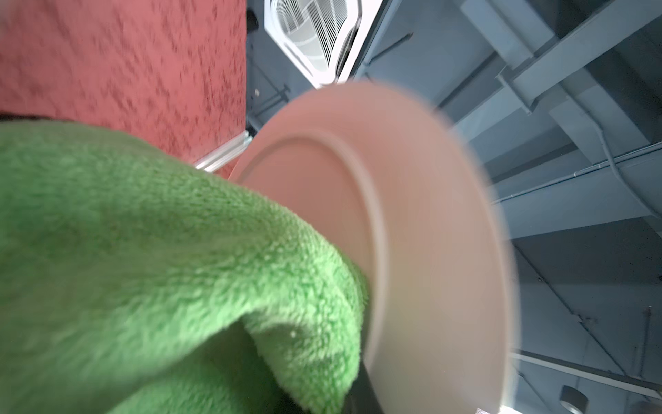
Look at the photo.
Q1. need distance the spot at pixel (451, 61) to the spot at pixel (212, 77)
[centimeters]
A1. 219.2 cm

Q2. need distance the spot at pixel (203, 85) to the spot at pixel (240, 143)
[centimeters]
A2. 28.5 cm

Q3. need distance the spot at pixel (96, 32) to the spot at pixel (318, 236)
[centimeters]
A3. 41.1 cm

